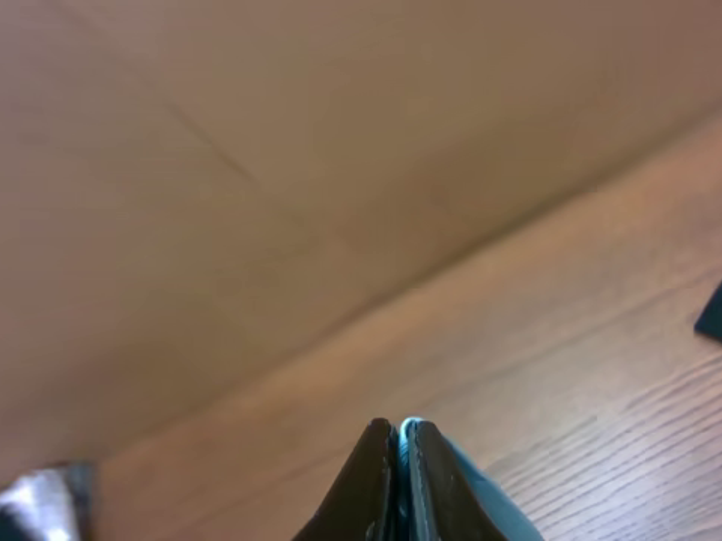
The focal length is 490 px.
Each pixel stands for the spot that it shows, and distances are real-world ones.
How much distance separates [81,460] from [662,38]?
3.209ft

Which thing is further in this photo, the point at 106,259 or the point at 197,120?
the point at 106,259

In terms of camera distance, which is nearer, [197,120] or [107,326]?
[197,120]

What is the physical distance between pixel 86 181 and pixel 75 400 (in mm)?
371

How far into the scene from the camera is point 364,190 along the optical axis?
52.4 centimetres

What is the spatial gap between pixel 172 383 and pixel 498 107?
55.9 cm

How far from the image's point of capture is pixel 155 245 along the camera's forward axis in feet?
1.651

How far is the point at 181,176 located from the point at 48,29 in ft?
0.472

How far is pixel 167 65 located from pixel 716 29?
0.545m

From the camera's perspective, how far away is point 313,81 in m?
0.419

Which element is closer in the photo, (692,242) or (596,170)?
(692,242)

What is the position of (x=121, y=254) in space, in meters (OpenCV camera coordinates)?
(-0.236, -0.016, 0.501)

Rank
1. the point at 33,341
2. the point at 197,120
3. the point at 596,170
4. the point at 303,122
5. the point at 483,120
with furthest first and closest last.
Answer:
the point at 596,170 > the point at 33,341 > the point at 483,120 > the point at 303,122 > the point at 197,120

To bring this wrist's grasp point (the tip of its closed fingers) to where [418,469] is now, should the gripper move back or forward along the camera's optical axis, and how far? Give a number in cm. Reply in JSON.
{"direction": "back", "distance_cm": 2.3}

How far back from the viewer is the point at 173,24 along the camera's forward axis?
35.9 cm

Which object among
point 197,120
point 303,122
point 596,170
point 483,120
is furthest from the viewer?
point 596,170

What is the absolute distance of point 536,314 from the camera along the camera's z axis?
564 millimetres

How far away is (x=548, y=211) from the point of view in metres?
0.622

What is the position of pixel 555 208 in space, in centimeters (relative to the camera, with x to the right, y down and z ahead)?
(25.5, -8.2, 61.9)

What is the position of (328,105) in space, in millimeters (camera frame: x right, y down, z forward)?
(-28, -147, 439)

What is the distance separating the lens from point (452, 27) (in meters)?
0.417

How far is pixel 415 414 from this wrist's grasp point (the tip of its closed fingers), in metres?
0.510

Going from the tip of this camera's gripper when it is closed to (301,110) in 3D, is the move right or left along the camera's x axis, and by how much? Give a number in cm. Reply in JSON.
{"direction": "left", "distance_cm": 5.9}

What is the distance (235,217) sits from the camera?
1.654 feet

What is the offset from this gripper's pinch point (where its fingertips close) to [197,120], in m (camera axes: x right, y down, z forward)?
(-0.143, -0.159, 0.323)

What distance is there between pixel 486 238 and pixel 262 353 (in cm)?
35.3

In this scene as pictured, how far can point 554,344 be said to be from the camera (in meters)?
0.535
